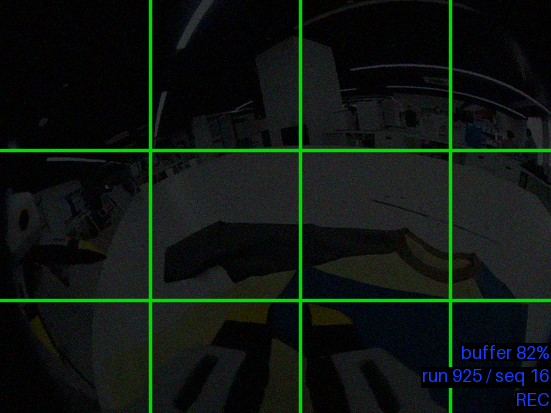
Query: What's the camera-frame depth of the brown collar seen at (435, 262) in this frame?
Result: Around 155 mm
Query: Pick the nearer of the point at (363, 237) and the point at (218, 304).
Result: The point at (218, 304)
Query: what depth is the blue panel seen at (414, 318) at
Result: Around 110 mm
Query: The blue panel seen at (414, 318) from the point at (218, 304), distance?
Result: Around 196 mm
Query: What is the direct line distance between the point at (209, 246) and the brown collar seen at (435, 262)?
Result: Around 318 mm
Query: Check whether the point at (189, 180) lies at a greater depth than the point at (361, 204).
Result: Yes
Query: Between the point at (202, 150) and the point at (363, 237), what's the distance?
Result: Around 6161 mm
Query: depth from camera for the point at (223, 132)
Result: Around 5350 mm
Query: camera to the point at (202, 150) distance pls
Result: Around 5234 mm
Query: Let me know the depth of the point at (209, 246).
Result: Around 268 mm
